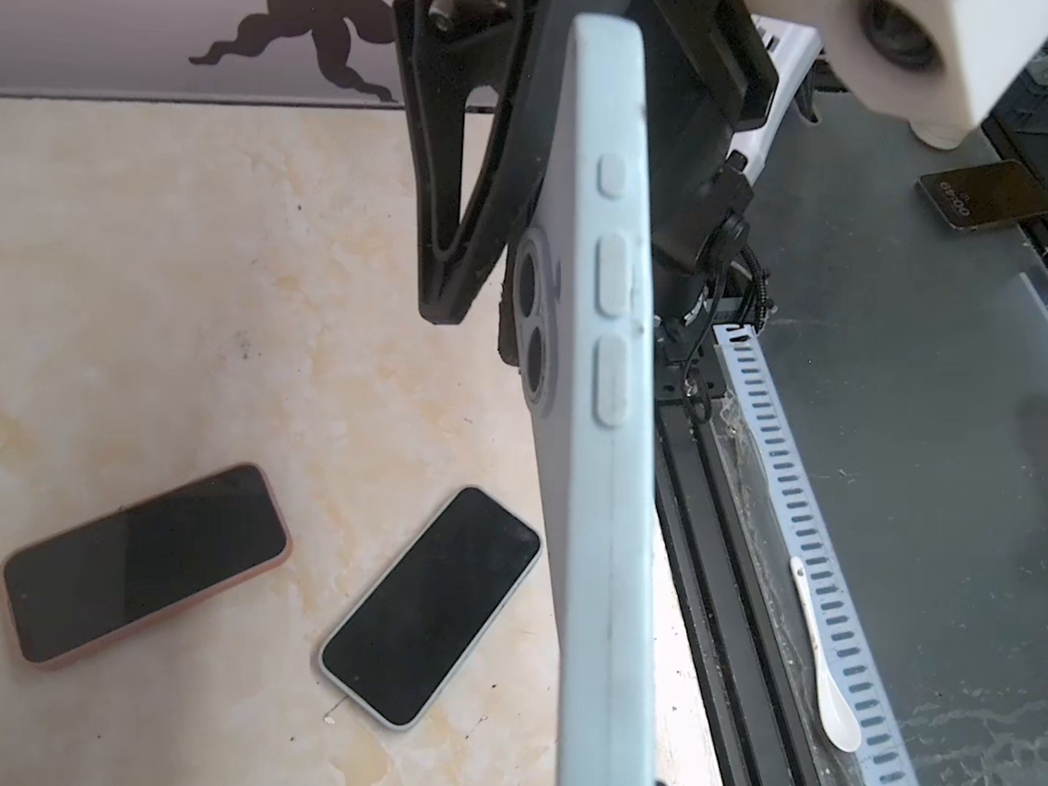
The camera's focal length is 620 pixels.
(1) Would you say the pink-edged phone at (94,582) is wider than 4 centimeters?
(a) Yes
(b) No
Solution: (a)
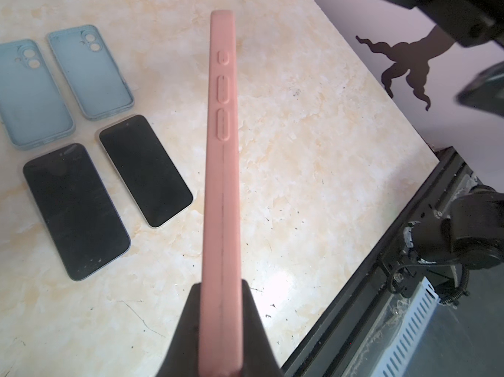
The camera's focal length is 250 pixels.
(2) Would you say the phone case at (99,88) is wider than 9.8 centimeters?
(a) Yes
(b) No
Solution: (b)
